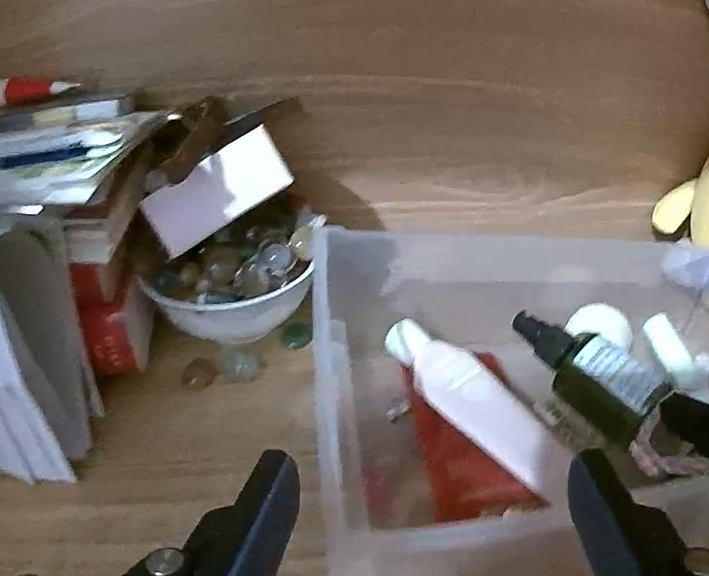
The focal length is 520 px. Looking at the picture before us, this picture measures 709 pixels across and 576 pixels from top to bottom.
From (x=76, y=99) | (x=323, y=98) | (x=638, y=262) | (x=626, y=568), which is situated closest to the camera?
(x=626, y=568)

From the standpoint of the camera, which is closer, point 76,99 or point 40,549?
point 40,549

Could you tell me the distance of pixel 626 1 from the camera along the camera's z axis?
279mm

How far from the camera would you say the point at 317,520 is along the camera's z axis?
213 millimetres

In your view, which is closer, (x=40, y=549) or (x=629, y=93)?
(x=40, y=549)

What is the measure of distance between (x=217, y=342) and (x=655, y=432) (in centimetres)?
23.9

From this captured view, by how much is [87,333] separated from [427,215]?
233 mm

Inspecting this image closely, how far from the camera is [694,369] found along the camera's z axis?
0.21 metres

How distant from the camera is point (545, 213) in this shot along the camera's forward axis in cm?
37.6

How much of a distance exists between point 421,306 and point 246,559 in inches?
8.48

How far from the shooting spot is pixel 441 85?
30.8 cm

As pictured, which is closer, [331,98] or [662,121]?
[331,98]

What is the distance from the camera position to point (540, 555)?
0.508 ft

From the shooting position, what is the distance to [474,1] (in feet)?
0.91

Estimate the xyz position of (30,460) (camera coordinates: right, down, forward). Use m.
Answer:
(-0.159, 0.077, 0.206)

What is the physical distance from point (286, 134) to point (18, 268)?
0.19 meters

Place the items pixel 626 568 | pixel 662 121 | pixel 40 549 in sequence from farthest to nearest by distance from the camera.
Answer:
pixel 662 121 → pixel 40 549 → pixel 626 568

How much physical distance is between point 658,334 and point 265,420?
20.7 centimetres

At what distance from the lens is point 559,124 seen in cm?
33.3

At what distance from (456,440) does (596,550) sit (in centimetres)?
14.0

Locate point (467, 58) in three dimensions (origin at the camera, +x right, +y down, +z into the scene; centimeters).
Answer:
(6.6, -14.5, 29.9)

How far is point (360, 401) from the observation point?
26.7 centimetres

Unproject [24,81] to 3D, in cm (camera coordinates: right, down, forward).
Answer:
(-19.9, -12.3, 24.6)
